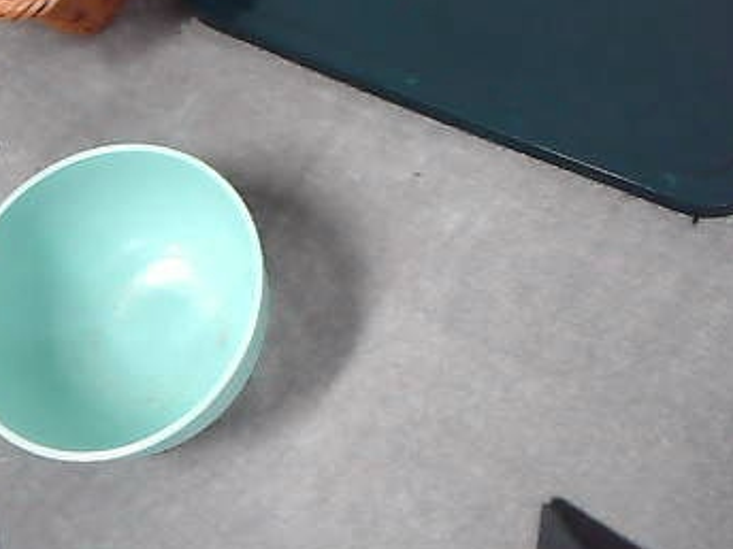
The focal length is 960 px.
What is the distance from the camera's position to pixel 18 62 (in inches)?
17.67

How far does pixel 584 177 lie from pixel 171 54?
19.2cm

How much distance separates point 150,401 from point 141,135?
127 millimetres

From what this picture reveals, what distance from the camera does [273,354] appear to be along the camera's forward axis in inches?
14.66

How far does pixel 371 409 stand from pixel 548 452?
0.064 metres

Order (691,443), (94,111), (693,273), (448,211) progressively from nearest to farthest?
(691,443) < (693,273) < (448,211) < (94,111)

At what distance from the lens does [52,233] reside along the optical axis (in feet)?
1.206

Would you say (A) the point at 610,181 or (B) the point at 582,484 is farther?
(A) the point at 610,181

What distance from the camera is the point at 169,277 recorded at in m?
0.387

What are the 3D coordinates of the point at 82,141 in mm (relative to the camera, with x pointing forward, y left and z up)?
(427, 129, 61)

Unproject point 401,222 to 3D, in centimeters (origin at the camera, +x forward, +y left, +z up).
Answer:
(38.3, -1.4, 2.1)

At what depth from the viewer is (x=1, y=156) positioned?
0.431 metres

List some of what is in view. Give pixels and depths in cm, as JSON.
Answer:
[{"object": "bench", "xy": [463, 373], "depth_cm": 35.5}, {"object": "bowl", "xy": [111, 303], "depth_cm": 38.4}]

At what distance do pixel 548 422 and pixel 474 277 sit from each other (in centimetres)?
6.1

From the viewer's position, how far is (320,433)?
1.169 feet

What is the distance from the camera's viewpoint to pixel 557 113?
1.257 ft

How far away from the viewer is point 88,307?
14.94 inches

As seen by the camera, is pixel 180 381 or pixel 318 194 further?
pixel 318 194
